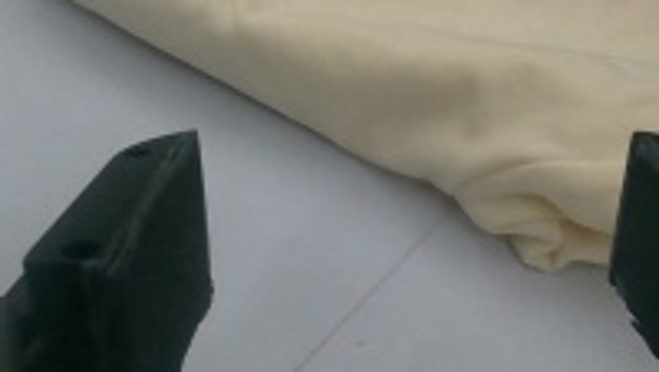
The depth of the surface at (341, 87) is 23.1 cm.
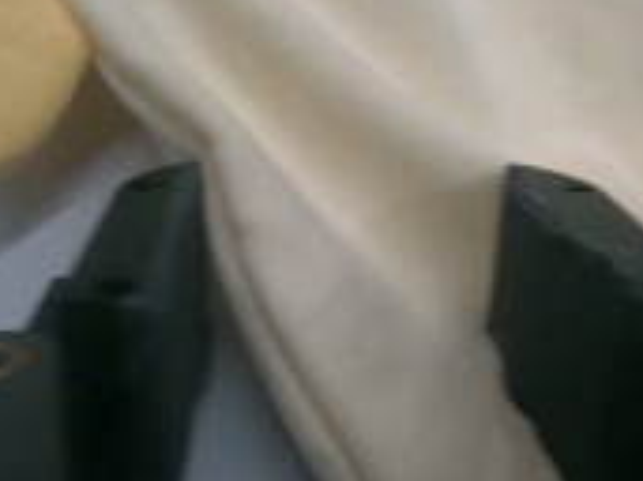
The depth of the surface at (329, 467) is 8.6 cm.
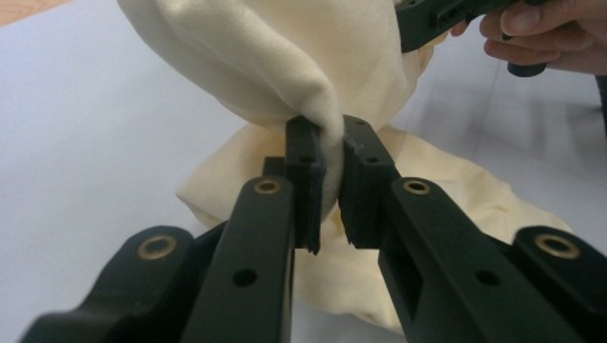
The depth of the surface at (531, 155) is 26.0 cm.
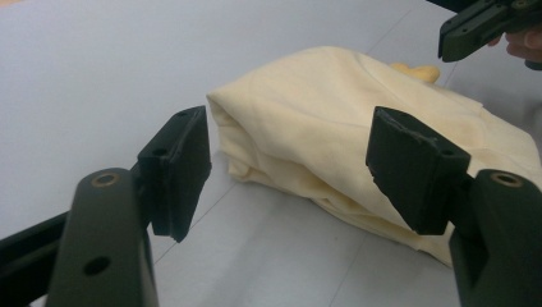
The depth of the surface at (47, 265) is 6.6 cm.
